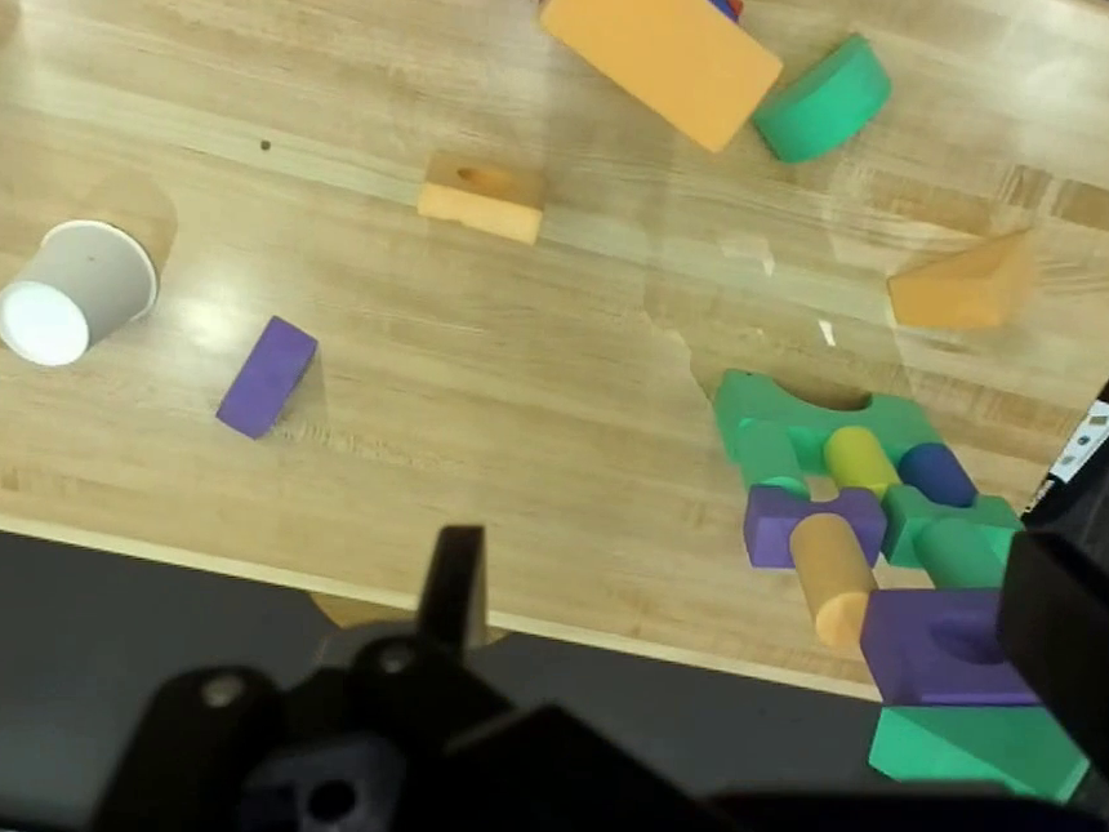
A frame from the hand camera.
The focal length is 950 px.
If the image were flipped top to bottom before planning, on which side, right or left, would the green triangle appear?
right
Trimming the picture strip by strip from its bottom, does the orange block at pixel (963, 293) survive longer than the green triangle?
yes
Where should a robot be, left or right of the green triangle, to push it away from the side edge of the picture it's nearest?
right
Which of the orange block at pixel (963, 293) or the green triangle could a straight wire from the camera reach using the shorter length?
the green triangle
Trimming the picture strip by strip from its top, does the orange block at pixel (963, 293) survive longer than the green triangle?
no
